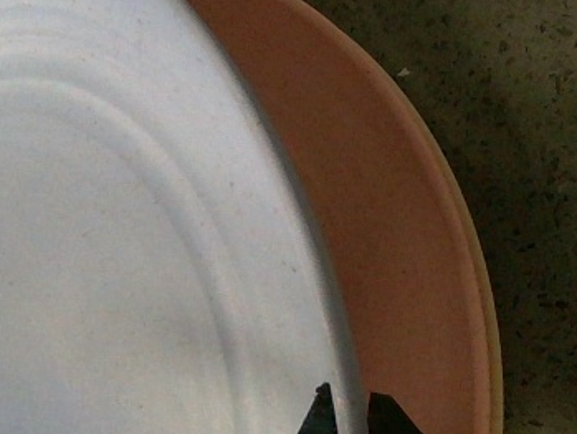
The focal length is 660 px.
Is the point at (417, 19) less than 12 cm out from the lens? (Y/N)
N
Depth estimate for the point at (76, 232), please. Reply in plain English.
About 13.8 cm.
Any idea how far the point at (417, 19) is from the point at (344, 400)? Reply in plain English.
It comes to 12.5 cm.
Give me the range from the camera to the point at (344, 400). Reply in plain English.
It's about 7.7 cm away.
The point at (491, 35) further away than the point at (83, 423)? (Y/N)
Y
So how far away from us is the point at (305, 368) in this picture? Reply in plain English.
Around 10.1 cm.
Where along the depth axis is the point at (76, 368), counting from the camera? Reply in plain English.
Roughly 13.6 cm.
